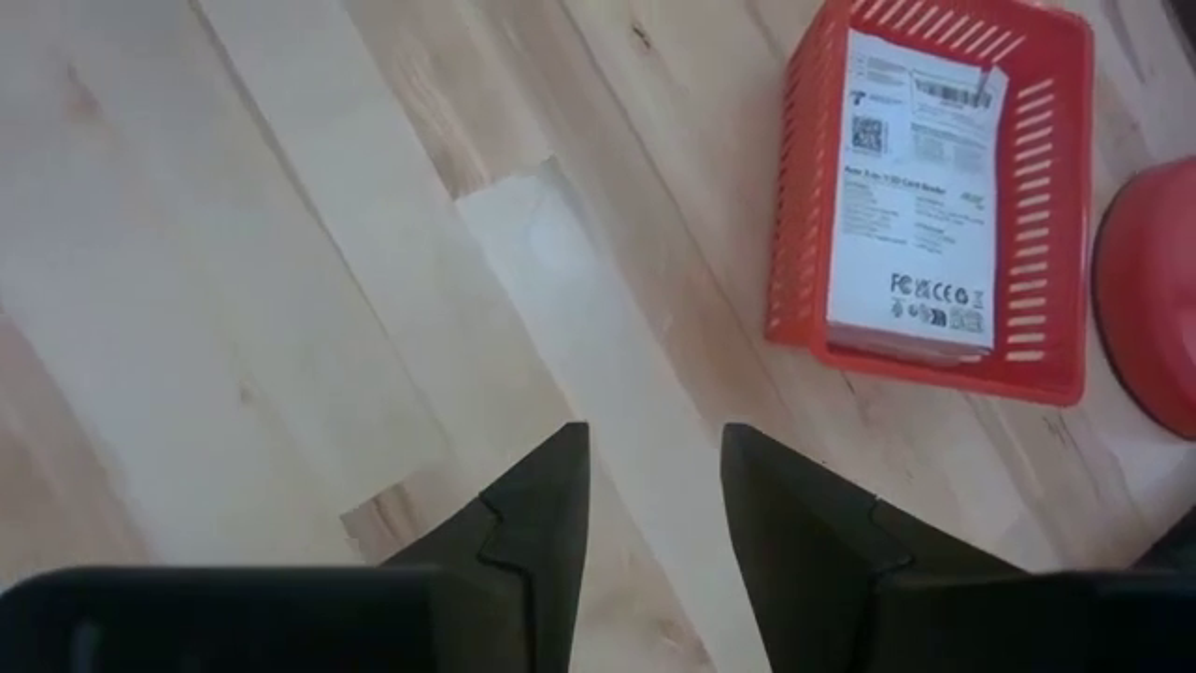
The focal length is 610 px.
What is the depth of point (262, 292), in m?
0.203
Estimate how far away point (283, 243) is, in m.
0.206
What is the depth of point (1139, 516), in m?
0.292
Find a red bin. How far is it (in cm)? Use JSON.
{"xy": [1047, 206], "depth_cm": 23.7}
